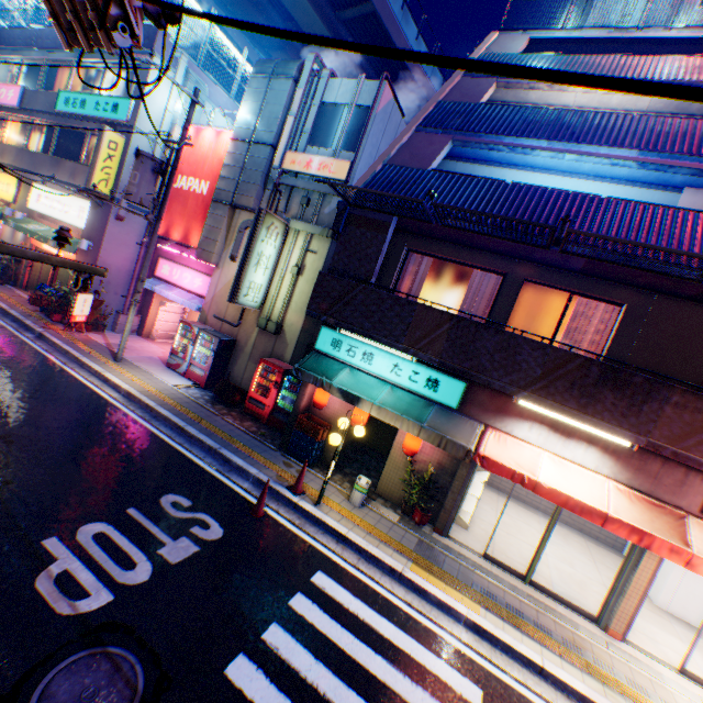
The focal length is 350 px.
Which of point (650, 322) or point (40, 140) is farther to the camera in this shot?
point (40, 140)

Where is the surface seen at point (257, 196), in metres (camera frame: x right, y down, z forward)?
(-3.63, -6.00, 13.58)

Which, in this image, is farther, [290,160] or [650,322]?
[290,160]

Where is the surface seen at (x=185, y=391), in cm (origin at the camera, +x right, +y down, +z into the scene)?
(-597, 144, 1260)

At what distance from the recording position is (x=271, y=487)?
28.4ft

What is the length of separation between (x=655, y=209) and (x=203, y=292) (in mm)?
15280

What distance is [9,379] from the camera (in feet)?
31.3

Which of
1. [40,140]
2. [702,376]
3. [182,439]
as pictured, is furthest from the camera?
[40,140]

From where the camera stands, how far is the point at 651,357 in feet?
24.4

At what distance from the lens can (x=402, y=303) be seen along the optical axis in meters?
8.36

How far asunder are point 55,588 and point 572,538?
46.1ft

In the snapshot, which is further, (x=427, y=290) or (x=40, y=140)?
(x=40, y=140)

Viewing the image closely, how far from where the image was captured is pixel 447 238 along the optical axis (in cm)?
910

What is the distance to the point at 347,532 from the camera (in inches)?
312

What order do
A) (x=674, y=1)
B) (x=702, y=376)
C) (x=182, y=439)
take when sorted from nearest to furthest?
1. (x=702, y=376)
2. (x=182, y=439)
3. (x=674, y=1)

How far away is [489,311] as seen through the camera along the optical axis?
8930 millimetres

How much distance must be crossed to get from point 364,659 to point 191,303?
45.3ft

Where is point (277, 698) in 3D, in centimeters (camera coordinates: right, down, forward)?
(-94, 438, 444)

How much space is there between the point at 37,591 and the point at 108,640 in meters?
1.23

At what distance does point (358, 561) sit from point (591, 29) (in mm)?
18658

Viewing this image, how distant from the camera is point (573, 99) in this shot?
450 inches

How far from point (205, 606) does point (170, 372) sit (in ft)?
34.1

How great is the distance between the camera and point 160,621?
191 inches
